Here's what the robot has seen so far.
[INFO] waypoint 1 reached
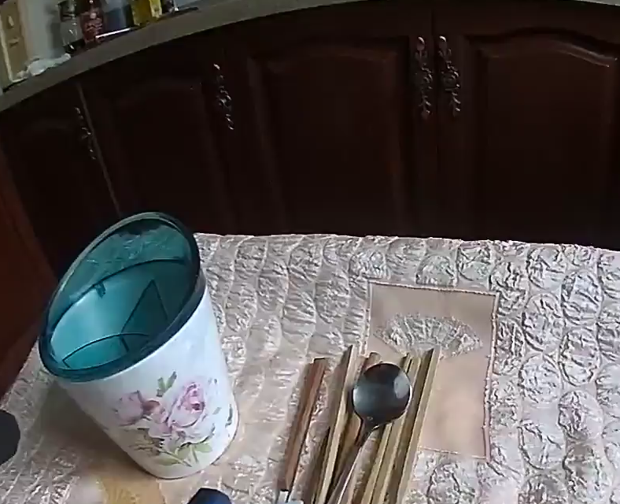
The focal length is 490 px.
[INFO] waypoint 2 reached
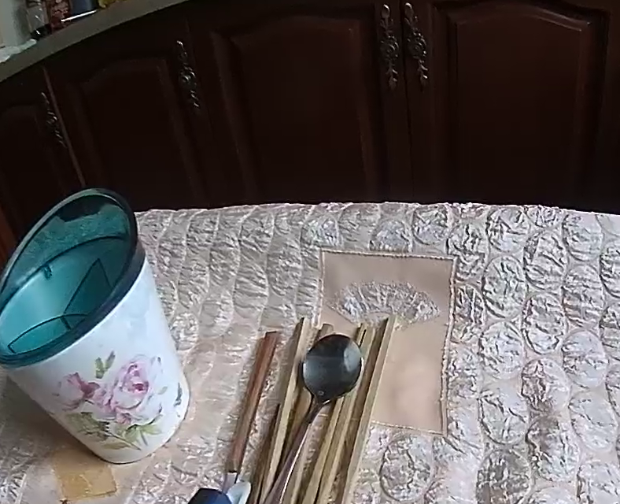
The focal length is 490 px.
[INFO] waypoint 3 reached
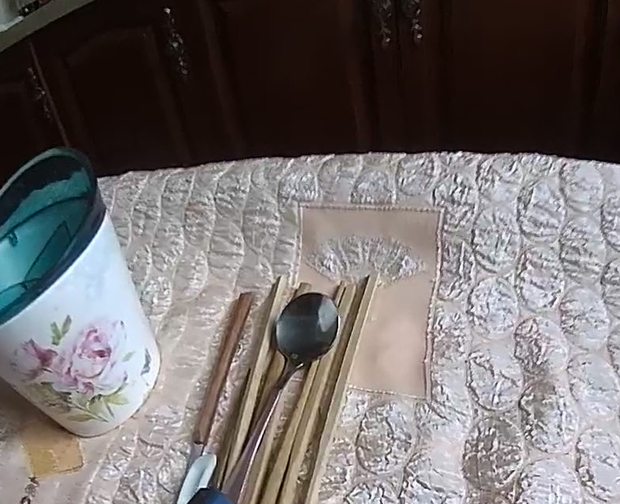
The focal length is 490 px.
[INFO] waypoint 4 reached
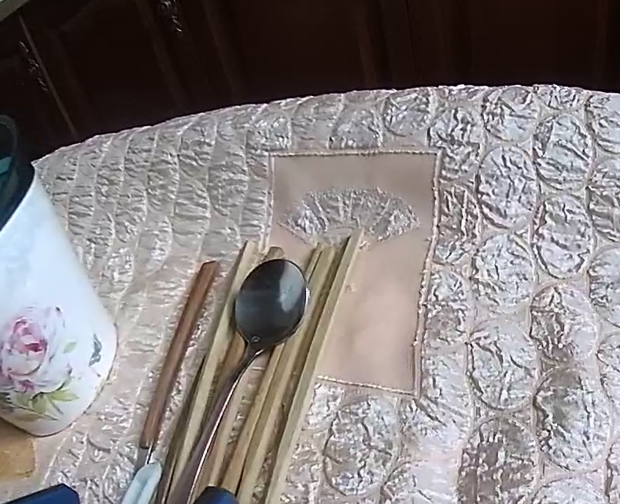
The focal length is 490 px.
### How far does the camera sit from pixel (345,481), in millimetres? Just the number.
169

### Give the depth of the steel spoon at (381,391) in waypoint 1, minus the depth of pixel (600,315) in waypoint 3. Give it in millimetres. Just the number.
53

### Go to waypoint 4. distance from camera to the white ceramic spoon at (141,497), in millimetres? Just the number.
192

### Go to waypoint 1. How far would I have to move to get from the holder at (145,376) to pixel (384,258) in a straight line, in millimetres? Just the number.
213

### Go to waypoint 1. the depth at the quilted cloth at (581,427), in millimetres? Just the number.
260

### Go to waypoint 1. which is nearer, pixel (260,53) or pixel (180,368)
pixel (180,368)

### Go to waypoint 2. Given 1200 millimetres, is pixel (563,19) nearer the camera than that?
Yes

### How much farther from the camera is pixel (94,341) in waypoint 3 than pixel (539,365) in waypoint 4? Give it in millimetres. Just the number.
68

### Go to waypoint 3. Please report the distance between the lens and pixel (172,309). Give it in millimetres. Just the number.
350

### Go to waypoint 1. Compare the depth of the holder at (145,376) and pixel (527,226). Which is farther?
pixel (527,226)

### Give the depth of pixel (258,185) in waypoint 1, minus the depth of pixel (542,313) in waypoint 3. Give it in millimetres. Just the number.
796

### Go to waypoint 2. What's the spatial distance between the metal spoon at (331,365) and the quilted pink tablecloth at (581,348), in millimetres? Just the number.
166

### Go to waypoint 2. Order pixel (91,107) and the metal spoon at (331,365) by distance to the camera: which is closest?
metal spoon at (331,365)

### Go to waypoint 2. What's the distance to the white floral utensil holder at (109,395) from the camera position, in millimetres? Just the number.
258

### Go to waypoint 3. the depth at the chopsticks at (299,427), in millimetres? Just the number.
242

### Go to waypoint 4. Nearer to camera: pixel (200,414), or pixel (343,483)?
pixel (343,483)

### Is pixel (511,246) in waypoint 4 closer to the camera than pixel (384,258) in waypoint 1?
Yes

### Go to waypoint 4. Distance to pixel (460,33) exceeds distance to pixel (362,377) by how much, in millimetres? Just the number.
524

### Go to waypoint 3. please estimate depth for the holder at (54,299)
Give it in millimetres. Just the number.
221

